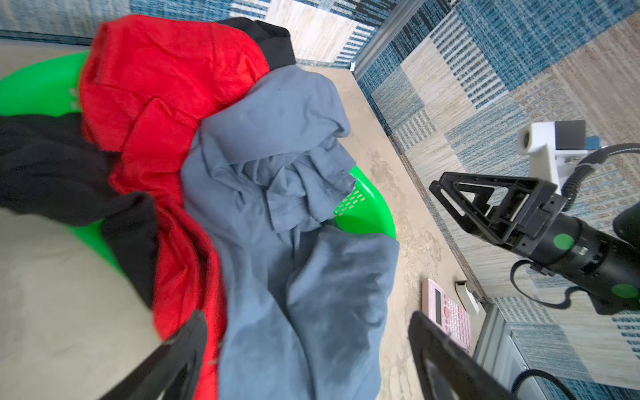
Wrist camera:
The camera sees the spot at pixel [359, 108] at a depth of 59.9 cm.
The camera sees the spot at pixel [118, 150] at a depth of 20.7 cm.
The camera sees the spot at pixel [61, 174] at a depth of 14.0 cm.
